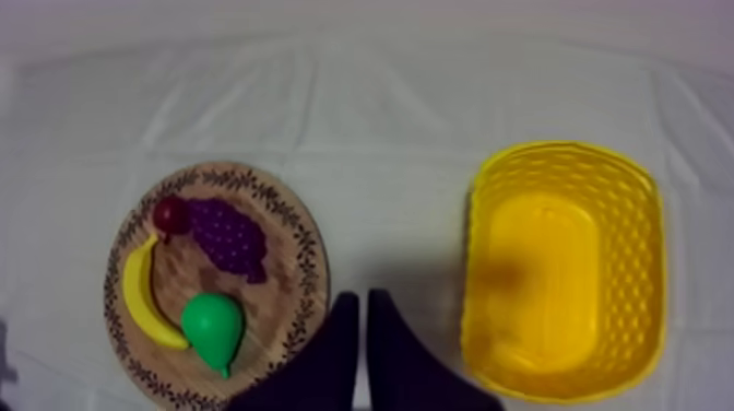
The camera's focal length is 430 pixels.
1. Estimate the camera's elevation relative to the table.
42.9 cm
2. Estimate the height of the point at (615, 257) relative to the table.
2.3 cm
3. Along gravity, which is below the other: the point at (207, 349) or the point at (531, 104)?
the point at (531, 104)
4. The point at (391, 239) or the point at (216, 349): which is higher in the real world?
the point at (216, 349)
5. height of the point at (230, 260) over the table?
4.5 cm
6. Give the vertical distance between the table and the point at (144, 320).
3.5 cm
